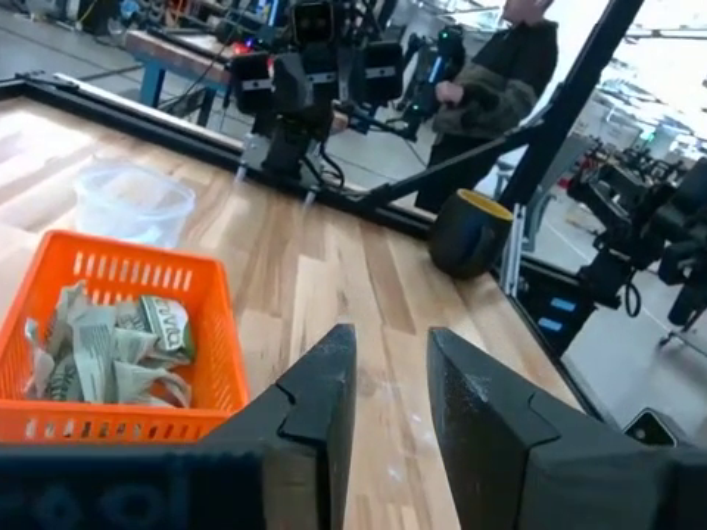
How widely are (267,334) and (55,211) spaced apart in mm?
224

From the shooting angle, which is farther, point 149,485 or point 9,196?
point 9,196

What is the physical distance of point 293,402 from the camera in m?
0.070

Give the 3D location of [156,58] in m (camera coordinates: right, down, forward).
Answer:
(-0.629, -0.662, 1.524)

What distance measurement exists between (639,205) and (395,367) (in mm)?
620

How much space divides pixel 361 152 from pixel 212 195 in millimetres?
2938

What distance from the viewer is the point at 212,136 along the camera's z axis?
759 mm

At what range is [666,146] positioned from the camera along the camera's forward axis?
3.835m

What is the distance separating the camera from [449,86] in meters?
1.897

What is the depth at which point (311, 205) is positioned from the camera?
70.3 centimetres

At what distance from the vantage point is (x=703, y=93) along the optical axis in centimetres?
374.9

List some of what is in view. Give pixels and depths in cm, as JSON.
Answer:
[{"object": "person", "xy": [513, 59], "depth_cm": 189.7}]

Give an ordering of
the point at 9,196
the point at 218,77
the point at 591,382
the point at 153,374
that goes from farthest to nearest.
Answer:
the point at 591,382
the point at 218,77
the point at 9,196
the point at 153,374

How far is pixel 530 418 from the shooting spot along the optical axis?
6.5 cm

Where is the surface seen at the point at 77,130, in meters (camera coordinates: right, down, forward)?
(-0.353, -0.172, 0.606)

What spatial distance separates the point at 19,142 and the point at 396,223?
0.494 meters

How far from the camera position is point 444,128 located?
201.2 centimetres

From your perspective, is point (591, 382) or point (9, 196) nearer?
point (9, 196)
